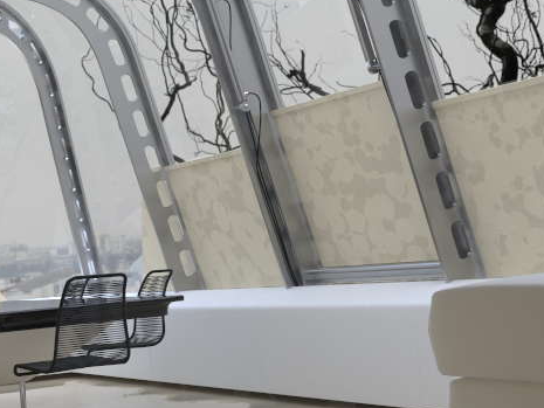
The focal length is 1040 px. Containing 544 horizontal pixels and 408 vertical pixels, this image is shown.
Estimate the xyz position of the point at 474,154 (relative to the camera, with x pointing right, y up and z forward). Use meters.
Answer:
(1.11, 0.27, 5.68)

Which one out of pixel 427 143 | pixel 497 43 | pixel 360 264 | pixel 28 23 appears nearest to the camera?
pixel 497 43

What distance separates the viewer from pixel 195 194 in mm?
8080

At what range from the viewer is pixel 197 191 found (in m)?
8.05

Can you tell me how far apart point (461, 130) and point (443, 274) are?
809 millimetres

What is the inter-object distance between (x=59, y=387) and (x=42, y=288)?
4.88ft

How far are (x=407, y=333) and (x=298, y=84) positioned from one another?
6.29ft

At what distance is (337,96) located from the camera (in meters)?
6.38

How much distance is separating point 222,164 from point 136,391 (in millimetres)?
1896

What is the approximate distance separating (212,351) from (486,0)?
330 cm

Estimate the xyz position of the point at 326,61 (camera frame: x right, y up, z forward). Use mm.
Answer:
(344, 893, 6477)

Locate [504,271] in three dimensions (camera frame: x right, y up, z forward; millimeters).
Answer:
(1296, -377, 5786)

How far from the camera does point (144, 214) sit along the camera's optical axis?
8831 mm

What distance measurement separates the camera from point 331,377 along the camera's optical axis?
6271 millimetres

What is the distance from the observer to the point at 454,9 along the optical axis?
5.54 m

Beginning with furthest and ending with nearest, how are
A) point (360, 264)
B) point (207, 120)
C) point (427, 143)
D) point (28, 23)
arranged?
point (28, 23) > point (207, 120) > point (360, 264) > point (427, 143)

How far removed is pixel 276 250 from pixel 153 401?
139 cm

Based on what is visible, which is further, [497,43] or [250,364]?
[250,364]

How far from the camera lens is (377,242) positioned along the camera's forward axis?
6560 mm

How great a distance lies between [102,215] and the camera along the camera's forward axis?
961 cm

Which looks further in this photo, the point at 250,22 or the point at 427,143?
the point at 250,22

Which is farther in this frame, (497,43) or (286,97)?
(286,97)

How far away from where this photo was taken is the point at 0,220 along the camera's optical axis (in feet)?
31.6
